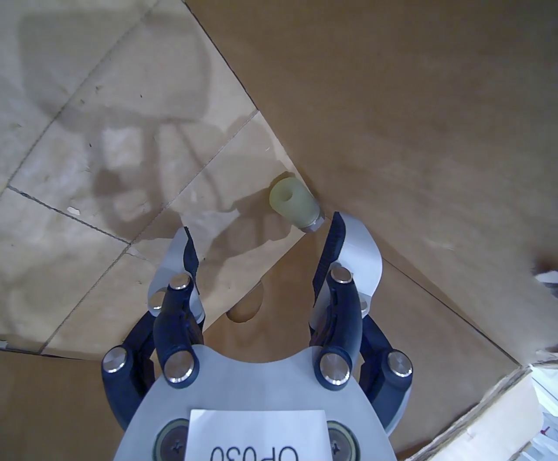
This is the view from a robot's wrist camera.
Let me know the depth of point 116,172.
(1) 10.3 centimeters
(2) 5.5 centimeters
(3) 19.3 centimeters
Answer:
(1)
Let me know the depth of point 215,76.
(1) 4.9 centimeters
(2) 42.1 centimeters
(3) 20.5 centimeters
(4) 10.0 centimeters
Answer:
(4)
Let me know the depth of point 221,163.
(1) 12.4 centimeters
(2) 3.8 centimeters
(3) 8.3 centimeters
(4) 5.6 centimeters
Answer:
(1)
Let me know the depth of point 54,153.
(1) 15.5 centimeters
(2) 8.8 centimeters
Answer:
(2)
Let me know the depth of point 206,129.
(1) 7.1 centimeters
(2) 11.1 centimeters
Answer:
(2)
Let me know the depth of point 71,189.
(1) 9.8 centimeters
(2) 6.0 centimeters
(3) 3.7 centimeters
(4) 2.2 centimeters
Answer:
(1)
